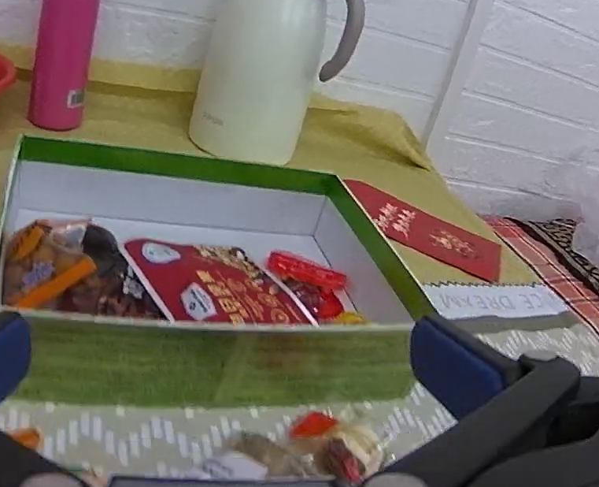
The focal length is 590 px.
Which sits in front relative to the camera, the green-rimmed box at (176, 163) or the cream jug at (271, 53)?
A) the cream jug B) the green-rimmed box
B
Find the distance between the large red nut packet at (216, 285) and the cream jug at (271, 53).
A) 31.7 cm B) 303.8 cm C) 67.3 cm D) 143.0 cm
A
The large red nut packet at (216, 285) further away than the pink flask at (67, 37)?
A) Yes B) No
B
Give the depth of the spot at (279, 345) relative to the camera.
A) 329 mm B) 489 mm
A
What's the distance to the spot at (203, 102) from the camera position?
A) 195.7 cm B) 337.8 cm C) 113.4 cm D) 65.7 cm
D
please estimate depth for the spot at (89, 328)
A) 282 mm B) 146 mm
A
